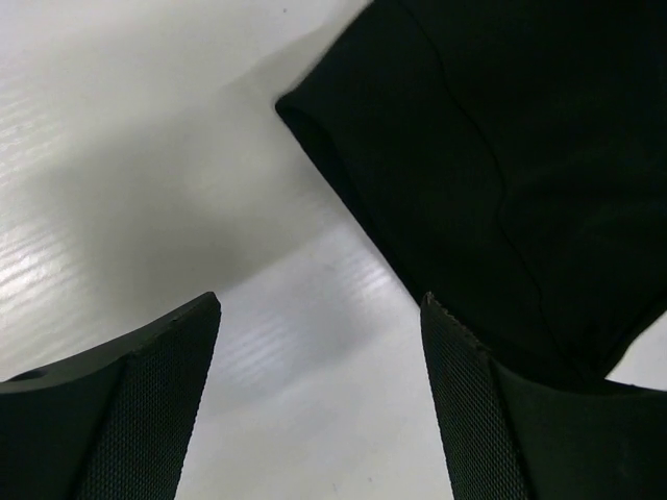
Estimate the camera's range to the spot at pixel (126, 365). In centimeters, please. A rough figure will do. Don't use digits. Answer: eight centimetres
In this image, which is closer: the spot at pixel (370, 203) or the spot at pixel (219, 192)? Answer: the spot at pixel (219, 192)
Compute the depth of the spot at pixel (372, 66) in camera coordinates. In centimeters, please. A rough figure will do. Don't use digits. Answer: eighteen centimetres
